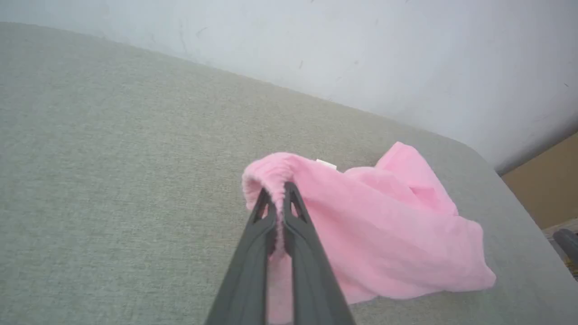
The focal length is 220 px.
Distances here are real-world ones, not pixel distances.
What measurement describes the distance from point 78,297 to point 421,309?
0.294 metres

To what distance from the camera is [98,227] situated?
0.163 m

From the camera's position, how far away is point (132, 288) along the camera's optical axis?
0.150m

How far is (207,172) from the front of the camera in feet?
0.731

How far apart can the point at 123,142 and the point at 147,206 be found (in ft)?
0.249

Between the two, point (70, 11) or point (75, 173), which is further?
point (70, 11)

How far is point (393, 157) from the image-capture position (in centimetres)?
29.9

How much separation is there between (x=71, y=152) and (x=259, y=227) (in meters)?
0.218

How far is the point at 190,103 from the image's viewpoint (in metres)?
0.283

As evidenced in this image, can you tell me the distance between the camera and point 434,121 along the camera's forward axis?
2.332 feet

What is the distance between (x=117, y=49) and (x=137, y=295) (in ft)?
1.103

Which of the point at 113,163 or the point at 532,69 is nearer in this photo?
the point at 113,163

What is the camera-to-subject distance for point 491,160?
915mm

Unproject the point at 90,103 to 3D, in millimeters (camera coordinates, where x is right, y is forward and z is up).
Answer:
(-212, 233, 57)

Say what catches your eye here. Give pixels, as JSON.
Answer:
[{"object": "gathered waistband", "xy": [271, 173]}]

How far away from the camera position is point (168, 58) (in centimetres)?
34.9

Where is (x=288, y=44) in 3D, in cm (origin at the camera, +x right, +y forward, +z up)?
(0.0, 49.3, 24.6)

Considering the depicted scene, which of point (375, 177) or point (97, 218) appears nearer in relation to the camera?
point (97, 218)
